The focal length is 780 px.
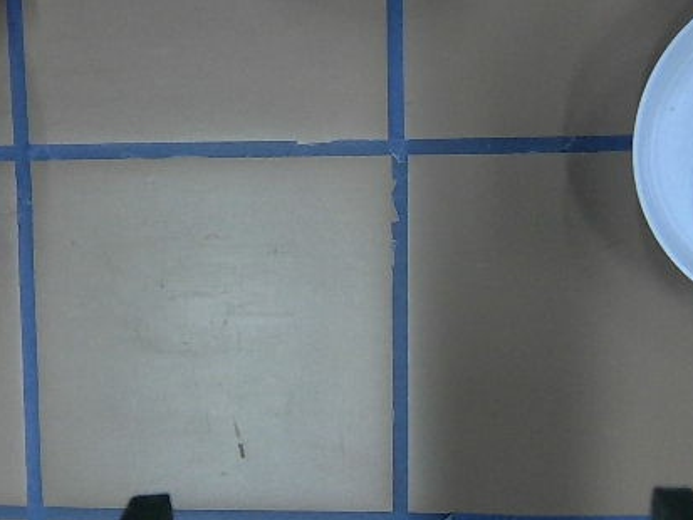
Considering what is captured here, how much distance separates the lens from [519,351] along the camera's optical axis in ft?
1.611

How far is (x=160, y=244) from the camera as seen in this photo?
1.631ft

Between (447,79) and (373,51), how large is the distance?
49mm

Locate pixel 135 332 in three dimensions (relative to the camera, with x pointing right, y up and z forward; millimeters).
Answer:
(-137, -47, 505)

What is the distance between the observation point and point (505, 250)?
1.588 feet

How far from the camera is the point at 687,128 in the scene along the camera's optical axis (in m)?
0.466

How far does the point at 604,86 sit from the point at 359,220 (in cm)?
17.0

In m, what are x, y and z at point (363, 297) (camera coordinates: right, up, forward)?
(0.011, -0.024, 0.493)

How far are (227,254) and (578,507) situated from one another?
0.901 ft

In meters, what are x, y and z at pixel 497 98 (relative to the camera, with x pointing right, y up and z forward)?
(0.092, 0.099, 0.473)

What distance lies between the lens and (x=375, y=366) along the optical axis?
0.498 m

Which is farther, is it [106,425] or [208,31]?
[106,425]

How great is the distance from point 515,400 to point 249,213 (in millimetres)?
205

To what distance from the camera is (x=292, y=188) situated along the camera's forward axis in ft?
1.599

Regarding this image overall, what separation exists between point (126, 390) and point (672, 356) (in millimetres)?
347

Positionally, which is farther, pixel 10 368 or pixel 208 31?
pixel 10 368

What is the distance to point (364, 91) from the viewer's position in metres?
0.477

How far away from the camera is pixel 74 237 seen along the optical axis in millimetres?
500

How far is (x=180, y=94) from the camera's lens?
19.08 inches
